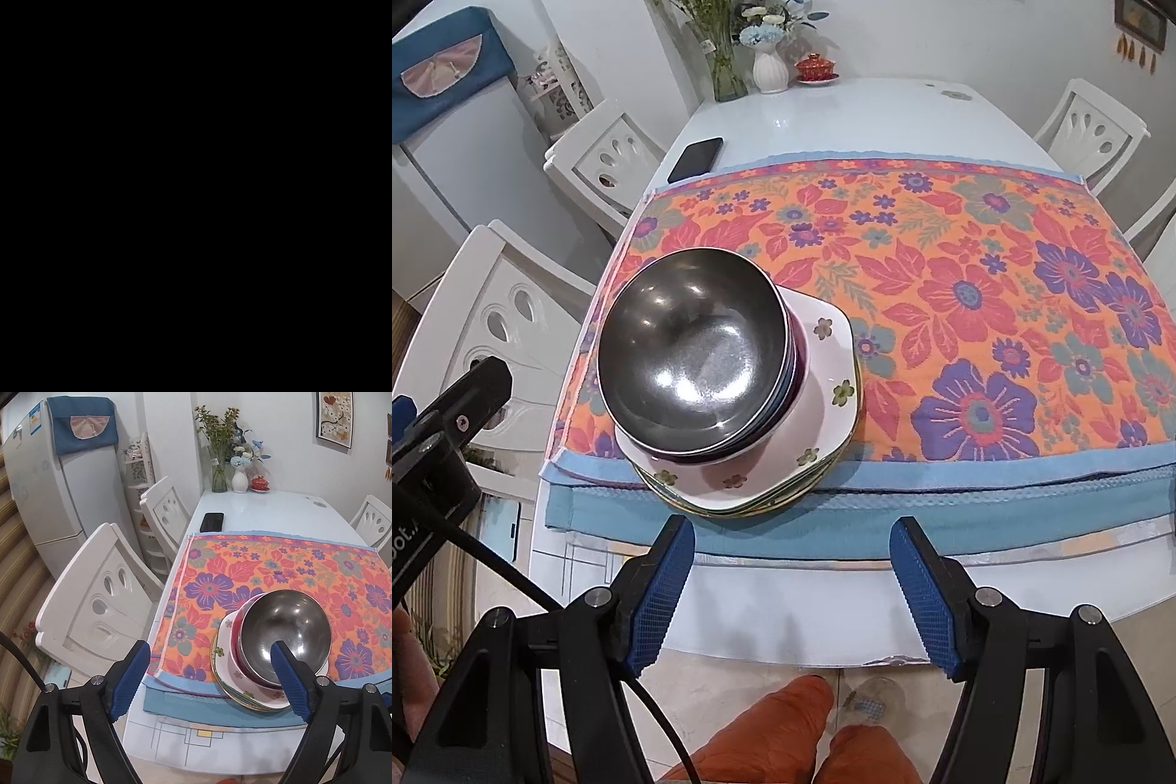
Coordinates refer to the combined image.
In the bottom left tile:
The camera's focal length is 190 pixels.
- From this vantage point, how far off is the floral cloth at (301, 573) in cm? Number only.
= 43.6
- How long would a straight line from the floral cloth at (301, 573) to the steel bowl at (286, 630) be in cm? Number only.
= 29.5
- From the viewpoint of this shot, is the point at (208, 526) under 80 centimeters away? Reply YES or NO.
= YES
- Can you tell how much farther the camera is from the black phone at (211, 521) than from the steel bowl at (286, 630) in cm? Number only.
= 46.4
- Is it the case that the point at (266, 487) lies farther from the camera than the point at (278, 617)? Reply YES or NO.
= YES
- what depth is the red lidded cup at (261, 482) at
(in cm) Number only.
= 88.8
